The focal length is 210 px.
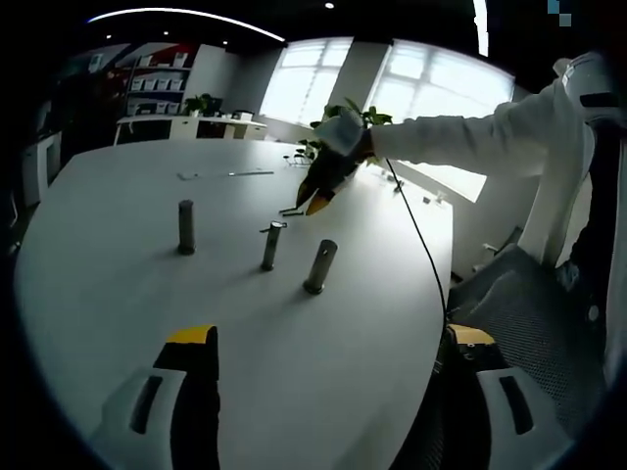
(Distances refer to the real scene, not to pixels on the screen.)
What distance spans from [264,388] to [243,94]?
543.9 cm

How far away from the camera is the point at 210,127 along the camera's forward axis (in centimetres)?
280.4

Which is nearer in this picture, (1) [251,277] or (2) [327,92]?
(1) [251,277]

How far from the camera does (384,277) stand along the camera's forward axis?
0.32 m

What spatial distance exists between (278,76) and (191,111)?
2020mm

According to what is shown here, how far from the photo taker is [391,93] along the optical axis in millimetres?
2189

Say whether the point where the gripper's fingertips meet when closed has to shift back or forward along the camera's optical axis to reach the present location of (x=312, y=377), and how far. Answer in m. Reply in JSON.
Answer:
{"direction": "forward", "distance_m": 0.036}

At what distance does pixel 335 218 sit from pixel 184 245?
31.7cm

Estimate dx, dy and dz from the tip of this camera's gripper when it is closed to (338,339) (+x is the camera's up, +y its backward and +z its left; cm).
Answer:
(-4.4, -8.2, -0.9)

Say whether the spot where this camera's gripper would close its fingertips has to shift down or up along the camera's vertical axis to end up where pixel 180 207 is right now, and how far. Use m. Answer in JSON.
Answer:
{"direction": "up", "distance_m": 0.094}

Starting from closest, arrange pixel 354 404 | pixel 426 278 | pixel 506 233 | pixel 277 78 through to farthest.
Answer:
pixel 354 404
pixel 426 278
pixel 506 233
pixel 277 78

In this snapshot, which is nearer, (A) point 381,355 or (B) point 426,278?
(A) point 381,355

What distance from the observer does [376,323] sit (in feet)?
0.76

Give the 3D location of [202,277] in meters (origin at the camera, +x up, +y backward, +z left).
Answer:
(-0.043, -0.200, 0.139)

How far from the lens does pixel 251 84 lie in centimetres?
358.3

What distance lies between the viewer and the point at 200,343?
75mm

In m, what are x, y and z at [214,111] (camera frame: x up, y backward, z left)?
(2.238, -2.731, 1.963)

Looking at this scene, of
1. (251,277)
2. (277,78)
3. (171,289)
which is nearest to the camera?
(171,289)

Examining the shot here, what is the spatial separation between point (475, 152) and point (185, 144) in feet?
3.19

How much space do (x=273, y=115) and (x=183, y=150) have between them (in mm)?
3617

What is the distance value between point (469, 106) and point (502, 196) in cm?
114.7

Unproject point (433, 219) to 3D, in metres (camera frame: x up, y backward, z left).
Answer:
(0.086, -0.827, -0.469)

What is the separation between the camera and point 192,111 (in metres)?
2.17

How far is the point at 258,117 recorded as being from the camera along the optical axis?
143.70 inches

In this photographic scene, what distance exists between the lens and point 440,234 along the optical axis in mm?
671

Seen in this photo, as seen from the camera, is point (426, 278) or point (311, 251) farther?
point (426, 278)

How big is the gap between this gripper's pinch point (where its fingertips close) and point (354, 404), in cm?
8.9
